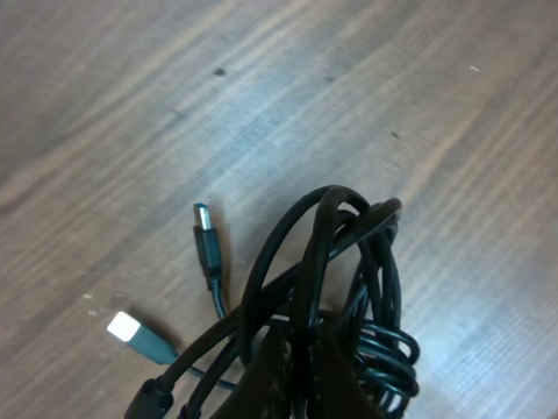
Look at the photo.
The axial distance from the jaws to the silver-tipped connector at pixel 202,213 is 13.9 cm.
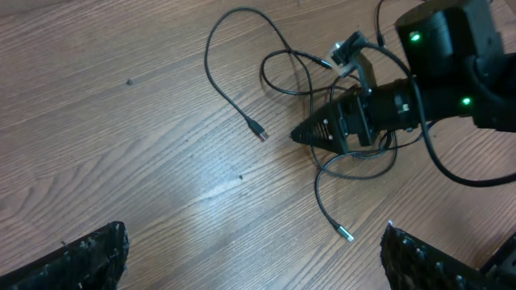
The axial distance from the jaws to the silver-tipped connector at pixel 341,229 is 25.3 cm.
